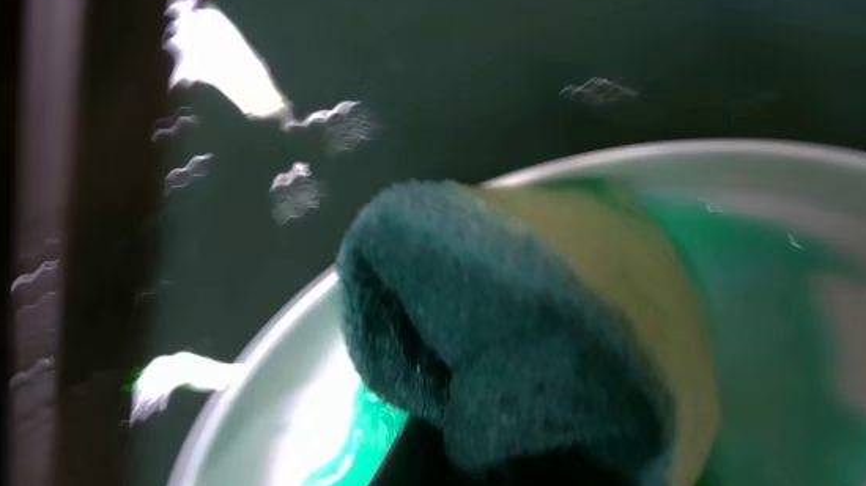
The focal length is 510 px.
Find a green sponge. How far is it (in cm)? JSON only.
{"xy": [525, 334], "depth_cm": 6.9}
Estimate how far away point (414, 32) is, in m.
0.089
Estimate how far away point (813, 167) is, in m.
0.086
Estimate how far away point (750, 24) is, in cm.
8.8
